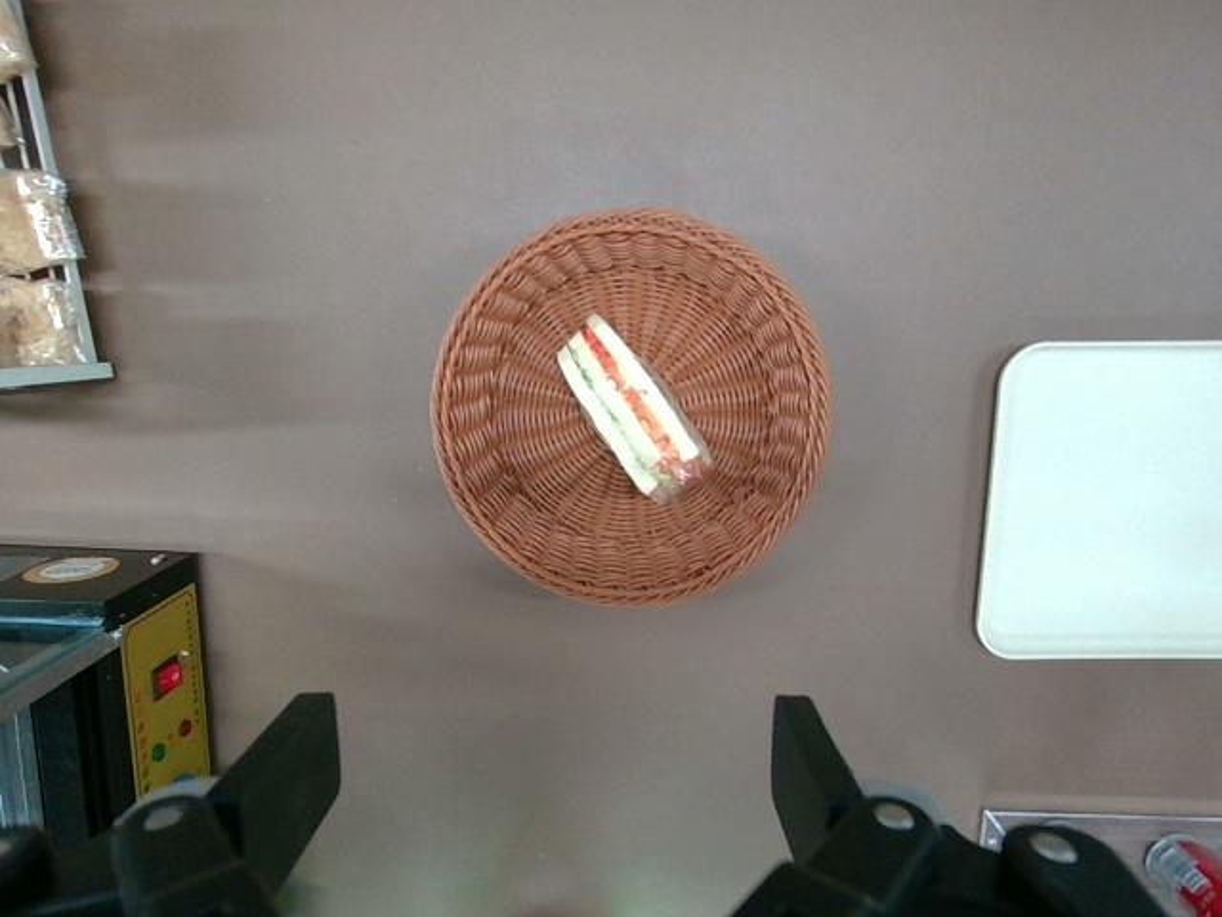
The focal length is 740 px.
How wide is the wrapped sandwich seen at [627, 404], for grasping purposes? 5.5 centimetres.
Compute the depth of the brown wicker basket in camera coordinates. 57.6 centimetres.
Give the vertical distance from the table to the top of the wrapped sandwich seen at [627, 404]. 13.2 centimetres.
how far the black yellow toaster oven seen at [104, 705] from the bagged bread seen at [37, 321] 29.0 centimetres.
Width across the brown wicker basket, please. 29.2 centimetres.
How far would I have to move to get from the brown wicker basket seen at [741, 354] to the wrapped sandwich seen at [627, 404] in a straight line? 12.1 centimetres.
